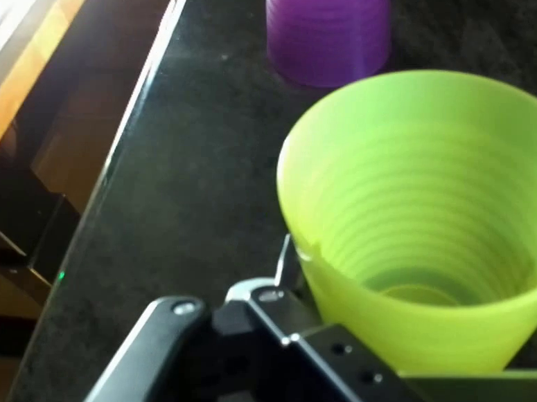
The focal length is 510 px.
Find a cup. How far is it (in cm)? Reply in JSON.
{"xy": [328, 39], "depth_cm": 27.6}
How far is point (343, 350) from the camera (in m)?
0.095
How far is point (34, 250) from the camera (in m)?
0.570
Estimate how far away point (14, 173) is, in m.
0.513
